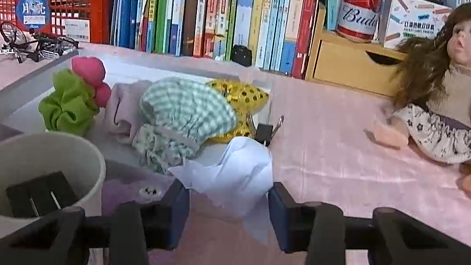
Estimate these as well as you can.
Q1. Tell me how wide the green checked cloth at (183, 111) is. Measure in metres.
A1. 0.085 metres

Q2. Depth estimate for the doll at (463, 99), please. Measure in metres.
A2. 0.348 metres

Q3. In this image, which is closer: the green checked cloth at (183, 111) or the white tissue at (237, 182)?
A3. The white tissue

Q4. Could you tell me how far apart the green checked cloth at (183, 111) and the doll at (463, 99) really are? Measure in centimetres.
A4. 34.5 centimetres

